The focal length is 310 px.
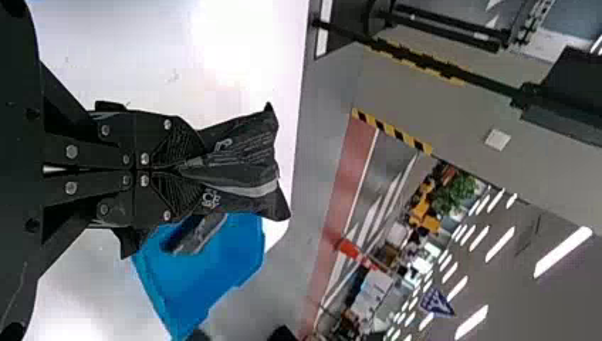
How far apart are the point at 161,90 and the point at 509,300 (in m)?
5.54

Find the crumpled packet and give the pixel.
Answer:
(249, 161)

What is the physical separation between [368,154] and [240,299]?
229.2 centimetres

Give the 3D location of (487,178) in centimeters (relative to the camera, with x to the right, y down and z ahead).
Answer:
(141.2, 6.8, 231.4)

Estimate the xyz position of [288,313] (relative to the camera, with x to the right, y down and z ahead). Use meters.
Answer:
(-0.198, 2.294, 4.874)

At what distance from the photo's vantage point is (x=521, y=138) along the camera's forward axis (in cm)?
204.4

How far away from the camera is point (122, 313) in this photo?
516mm

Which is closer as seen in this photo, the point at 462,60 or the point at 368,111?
the point at 462,60

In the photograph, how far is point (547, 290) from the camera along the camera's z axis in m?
3.83

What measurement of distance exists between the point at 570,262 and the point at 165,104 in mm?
5028

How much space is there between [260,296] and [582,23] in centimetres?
1145.9

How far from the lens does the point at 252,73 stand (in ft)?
1.59

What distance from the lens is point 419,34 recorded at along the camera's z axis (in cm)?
246.5

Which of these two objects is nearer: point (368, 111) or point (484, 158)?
point (484, 158)

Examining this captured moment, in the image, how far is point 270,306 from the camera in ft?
12.83

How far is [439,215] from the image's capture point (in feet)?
30.55

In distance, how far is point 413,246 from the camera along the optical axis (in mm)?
8495

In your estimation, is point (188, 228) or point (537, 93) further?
point (537, 93)
